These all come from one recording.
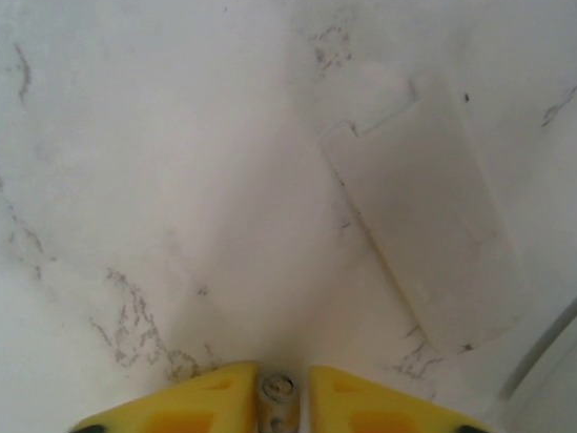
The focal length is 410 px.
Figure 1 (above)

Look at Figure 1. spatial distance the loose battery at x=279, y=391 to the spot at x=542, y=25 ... 8.5 cm
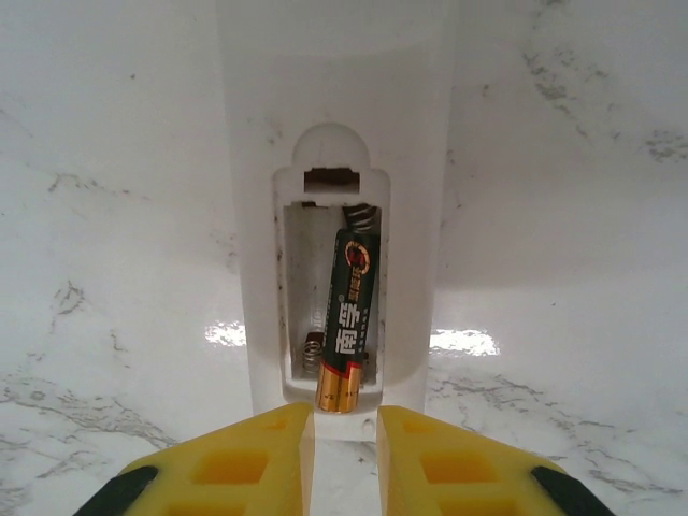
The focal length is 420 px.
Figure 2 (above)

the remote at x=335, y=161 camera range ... 8.9 cm
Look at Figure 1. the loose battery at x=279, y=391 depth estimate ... 8.8 cm
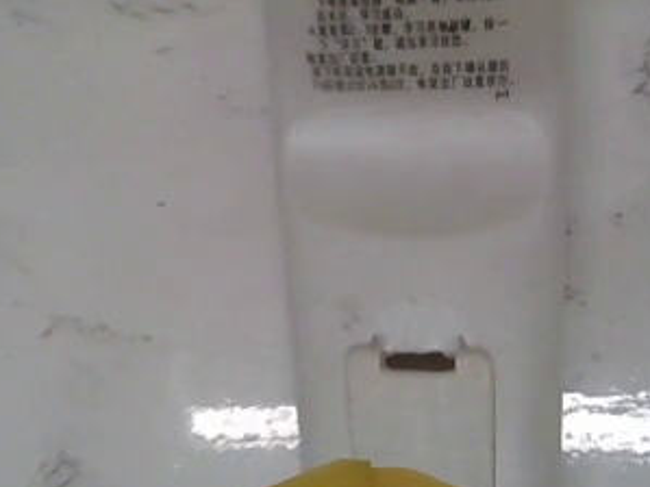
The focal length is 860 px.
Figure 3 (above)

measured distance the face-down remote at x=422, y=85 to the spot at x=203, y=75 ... 4.7 cm
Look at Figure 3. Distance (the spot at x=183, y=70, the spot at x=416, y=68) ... 5.0 cm
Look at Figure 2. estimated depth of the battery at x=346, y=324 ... 10.1 cm
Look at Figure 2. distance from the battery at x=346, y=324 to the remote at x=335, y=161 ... 3.8 cm
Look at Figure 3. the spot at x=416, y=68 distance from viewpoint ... 13.2 cm
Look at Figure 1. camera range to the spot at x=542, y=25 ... 7.1 cm
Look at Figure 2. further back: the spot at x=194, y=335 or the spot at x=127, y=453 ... the spot at x=127, y=453
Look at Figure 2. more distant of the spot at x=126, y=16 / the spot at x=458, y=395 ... the spot at x=458, y=395
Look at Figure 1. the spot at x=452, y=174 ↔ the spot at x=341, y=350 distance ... 4.4 cm
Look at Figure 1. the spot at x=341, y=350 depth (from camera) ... 9.2 cm
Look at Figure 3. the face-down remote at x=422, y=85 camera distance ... 13.2 cm
